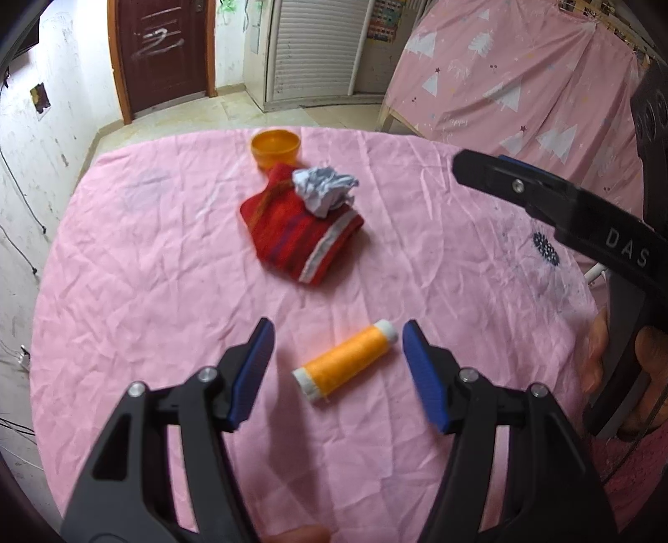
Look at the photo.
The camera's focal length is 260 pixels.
* **line length the spot at x=215, y=211 to the red cloth at x=299, y=238:** 2.9 inches
* **Distance (the spot at x=511, y=109, the spot at x=404, y=430):** 56.3 inches
* **closer to camera (the spot at x=204, y=115 vs the spot at x=358, y=374):** the spot at x=358, y=374
* **depth order the spot at x=268, y=97 vs the spot at x=404, y=430 - farther:** the spot at x=268, y=97
* **d(the spot at x=204, y=115, the spot at x=358, y=374):** 84.3 inches
* **the spot at x=511, y=109 vs the red cloth at x=299, y=238 farther:** the spot at x=511, y=109
* **the spot at x=415, y=471 camera distance:** 3.9 inches
* **straight-line distance the spot at x=268, y=97 to the spot at x=415, y=471:** 81.4 inches
